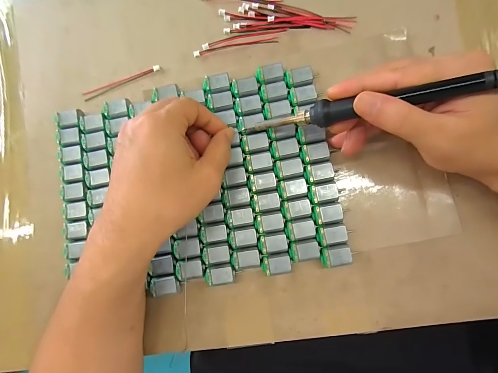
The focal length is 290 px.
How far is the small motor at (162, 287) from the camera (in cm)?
27.1
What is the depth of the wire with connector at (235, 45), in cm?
30.2
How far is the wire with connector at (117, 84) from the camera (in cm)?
31.2
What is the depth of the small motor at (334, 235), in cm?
26.5
